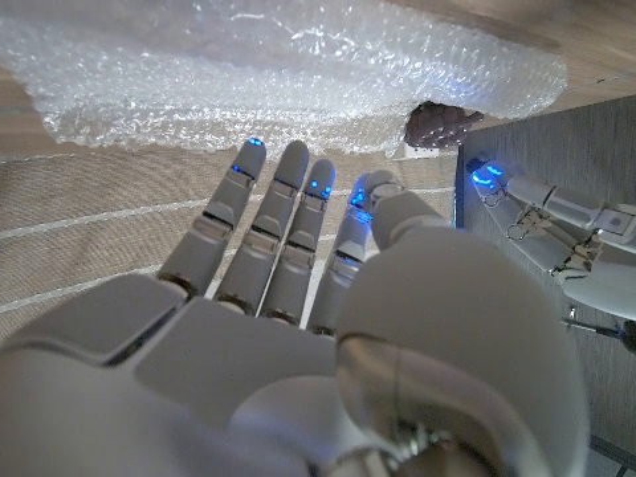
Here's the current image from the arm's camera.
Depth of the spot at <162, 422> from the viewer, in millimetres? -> 49 millimetres
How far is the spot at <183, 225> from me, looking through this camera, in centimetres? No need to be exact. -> 59 centimetres
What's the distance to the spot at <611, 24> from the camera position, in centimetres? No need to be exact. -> 24 centimetres
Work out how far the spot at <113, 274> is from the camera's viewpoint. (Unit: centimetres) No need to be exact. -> 54 centimetres
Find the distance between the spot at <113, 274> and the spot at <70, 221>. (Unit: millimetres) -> 110 millimetres
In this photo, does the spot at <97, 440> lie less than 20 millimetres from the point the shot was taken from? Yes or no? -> no
